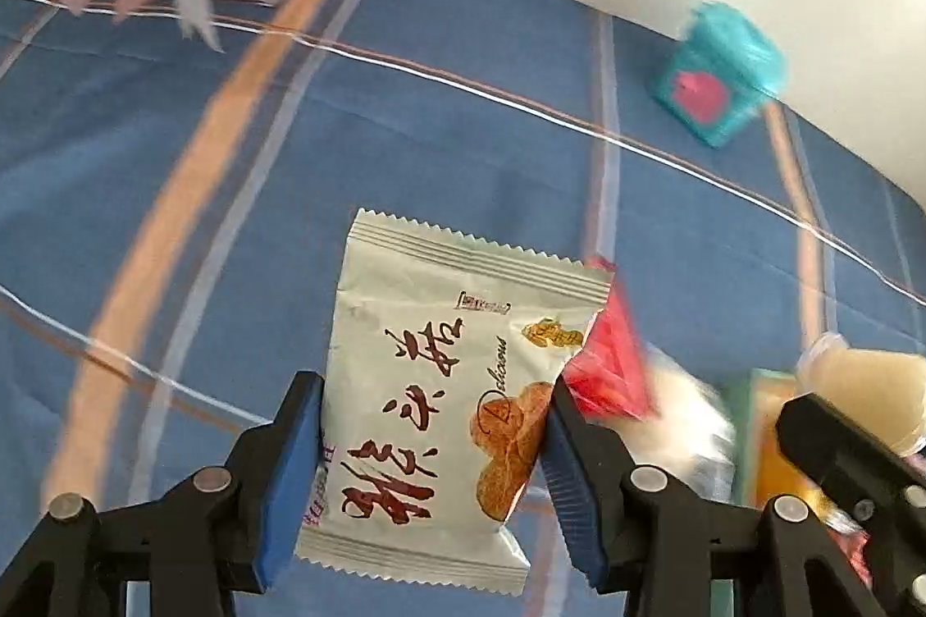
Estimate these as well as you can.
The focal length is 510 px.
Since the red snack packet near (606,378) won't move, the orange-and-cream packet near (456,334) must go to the right in the image to meet it.
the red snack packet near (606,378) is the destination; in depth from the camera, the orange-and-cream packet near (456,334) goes farther
